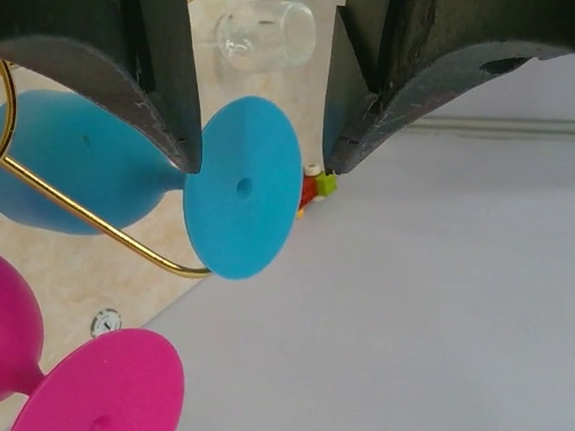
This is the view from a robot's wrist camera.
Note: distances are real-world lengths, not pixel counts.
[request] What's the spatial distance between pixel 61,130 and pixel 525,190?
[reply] About 725 mm
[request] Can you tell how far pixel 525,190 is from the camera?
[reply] About 785 mm
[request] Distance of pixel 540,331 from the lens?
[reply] About 522 mm
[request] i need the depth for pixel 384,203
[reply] About 818 mm
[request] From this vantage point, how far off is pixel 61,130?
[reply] About 235 mm
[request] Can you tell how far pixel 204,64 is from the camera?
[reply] About 628 mm
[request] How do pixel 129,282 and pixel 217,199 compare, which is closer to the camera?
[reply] Pixel 217,199
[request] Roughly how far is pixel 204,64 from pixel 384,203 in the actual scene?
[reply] About 366 mm
